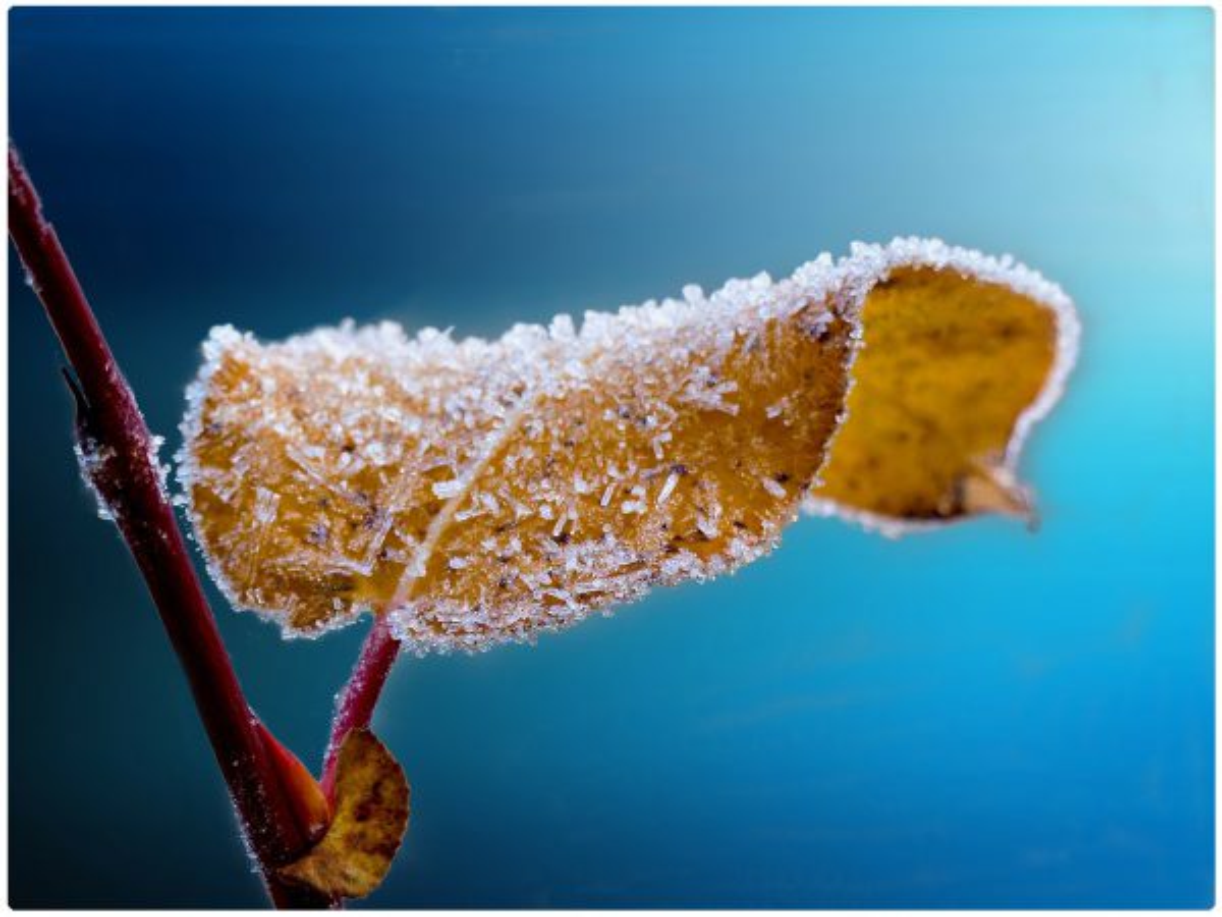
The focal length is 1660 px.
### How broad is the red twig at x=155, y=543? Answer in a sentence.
The physical width of the red twig at x=155, y=543 comes out to 2 mm.

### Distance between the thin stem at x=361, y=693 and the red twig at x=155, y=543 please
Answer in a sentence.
The vector from the thin stem at x=361, y=693 to the red twig at x=155, y=543 has a length of 12 mm.

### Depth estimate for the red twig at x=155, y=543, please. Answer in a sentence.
The camera is separated from the red twig at x=155, y=543 by 72 mm.

